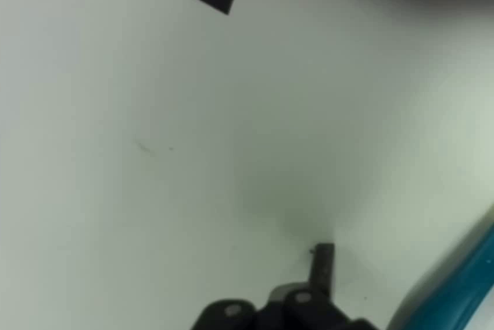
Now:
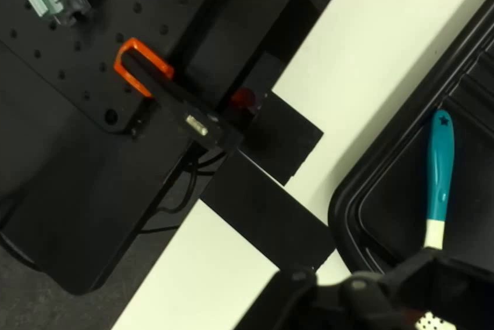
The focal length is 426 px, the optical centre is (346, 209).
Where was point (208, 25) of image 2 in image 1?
out of view
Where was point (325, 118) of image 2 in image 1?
out of view
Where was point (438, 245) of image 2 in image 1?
moved
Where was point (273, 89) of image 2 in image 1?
out of view
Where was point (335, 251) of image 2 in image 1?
out of view
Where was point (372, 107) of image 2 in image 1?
out of view
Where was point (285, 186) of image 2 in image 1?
out of view
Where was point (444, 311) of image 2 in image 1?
on the gripper
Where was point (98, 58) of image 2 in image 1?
out of view
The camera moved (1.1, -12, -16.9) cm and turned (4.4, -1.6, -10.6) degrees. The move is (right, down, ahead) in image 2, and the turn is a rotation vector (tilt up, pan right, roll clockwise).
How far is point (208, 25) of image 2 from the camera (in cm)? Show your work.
Match in image 1: out of view, so can't triangulate
Estimated depth ≈ 30.7 cm
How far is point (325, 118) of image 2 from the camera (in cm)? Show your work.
Match in image 1: out of view, so can't triangulate
Estimated depth ≈ 30.4 cm
